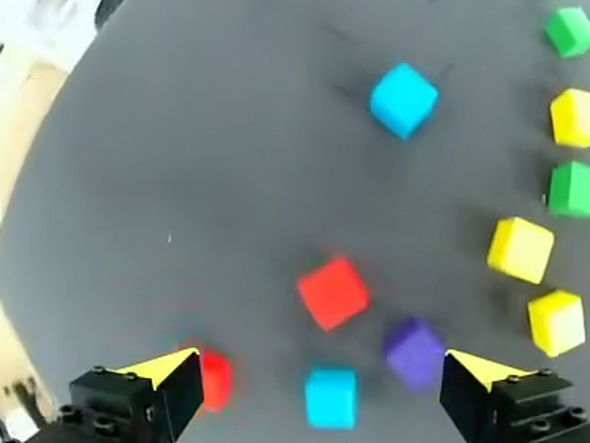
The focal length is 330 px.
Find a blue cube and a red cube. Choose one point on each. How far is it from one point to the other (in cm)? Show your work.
Blue cube: pixel (331, 396), depth ≈ 17.8 cm
Red cube: pixel (334, 295), depth ≈ 19.3 cm
Offset in the image plane ≈ 5.9 cm
Depth offset = 19.3 - 17.8 = 1.5 cm
Straight-line distance = √(offset in the image plane² + depth offset²) = √(5.9² + 1.5²) = 6.1 cm
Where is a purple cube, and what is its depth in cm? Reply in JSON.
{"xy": [413, 352], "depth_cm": 18.3}
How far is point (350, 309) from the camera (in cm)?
19.1
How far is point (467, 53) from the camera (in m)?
0.202
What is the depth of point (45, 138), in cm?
28.6
